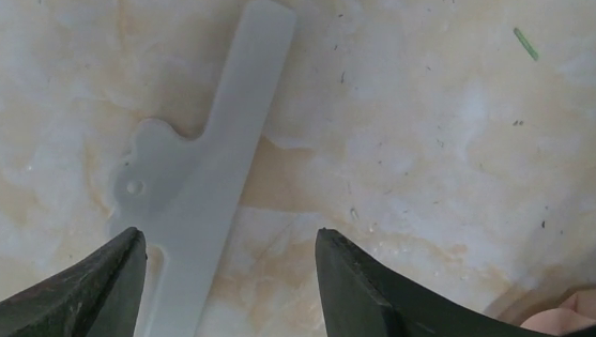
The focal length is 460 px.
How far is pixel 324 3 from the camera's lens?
0.170m

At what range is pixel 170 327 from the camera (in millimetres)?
177

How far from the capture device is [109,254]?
0.370 ft

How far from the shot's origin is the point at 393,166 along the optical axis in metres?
0.180

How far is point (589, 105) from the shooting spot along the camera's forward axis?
187 millimetres

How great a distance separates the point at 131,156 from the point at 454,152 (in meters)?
0.122

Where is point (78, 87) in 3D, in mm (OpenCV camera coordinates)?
(-81, -30, 162)

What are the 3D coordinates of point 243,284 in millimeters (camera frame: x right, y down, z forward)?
(-22, 45, 178)

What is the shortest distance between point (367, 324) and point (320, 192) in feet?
0.282

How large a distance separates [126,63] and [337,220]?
0.322ft

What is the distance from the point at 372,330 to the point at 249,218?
0.298 feet

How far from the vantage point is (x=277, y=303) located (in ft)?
0.594

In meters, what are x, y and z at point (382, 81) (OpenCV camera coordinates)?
(0.031, -0.032, 0.176)

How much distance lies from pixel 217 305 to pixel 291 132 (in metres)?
0.073

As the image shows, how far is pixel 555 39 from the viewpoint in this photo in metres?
0.182

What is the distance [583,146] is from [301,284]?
0.120 metres

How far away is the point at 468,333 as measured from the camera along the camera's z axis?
2.79 inches

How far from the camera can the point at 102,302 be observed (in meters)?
0.097
